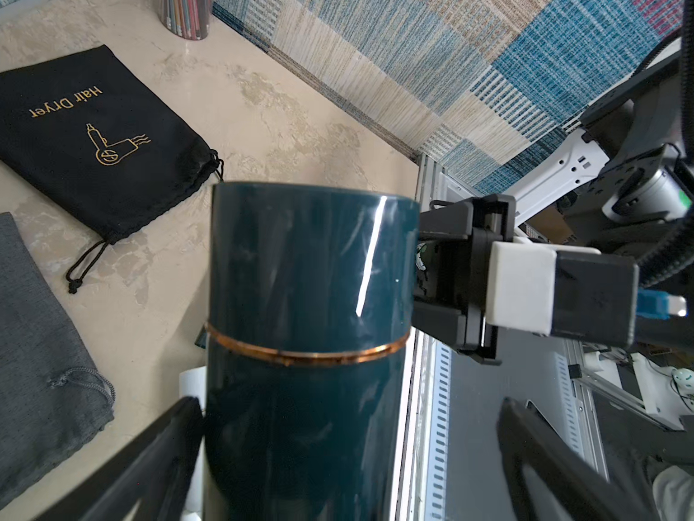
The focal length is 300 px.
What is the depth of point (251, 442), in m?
0.07
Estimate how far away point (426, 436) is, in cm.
47.4
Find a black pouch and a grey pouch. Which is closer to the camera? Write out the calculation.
Black pouch: at (67, 116), depth ≈ 39.9 cm
Grey pouch: at (21, 393), depth ≈ 28.6 cm
Comparison: 28.6 < 39.9
Closer to the camera: grey pouch
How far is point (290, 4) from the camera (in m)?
0.64
